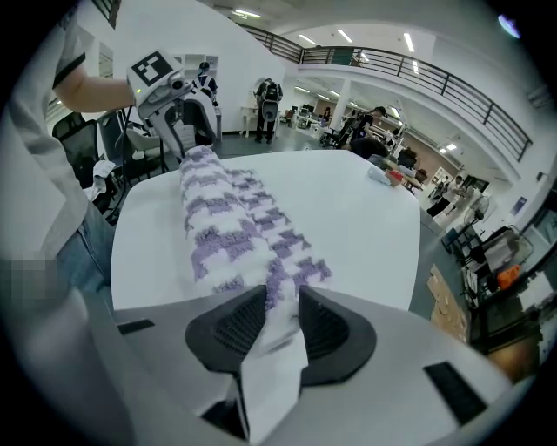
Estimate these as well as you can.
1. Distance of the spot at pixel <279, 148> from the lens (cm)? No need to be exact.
About 310 cm.
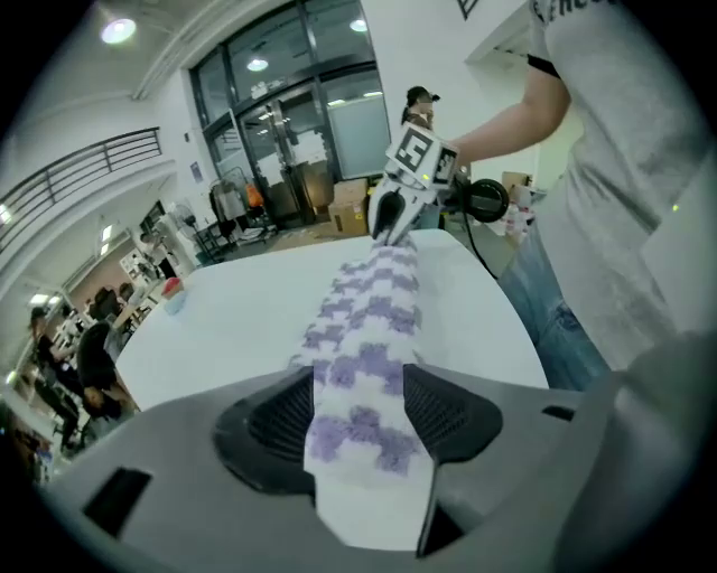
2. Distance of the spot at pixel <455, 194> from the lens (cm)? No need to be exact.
About 206 cm.
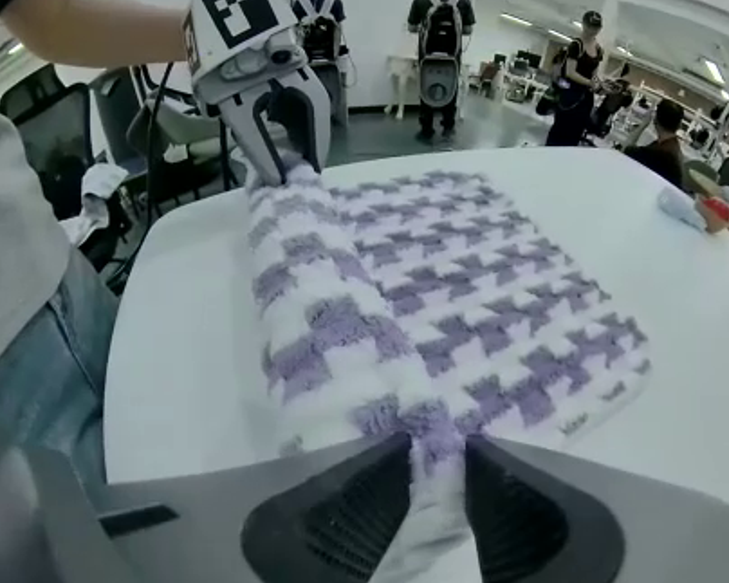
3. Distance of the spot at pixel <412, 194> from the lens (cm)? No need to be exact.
About 33 cm.
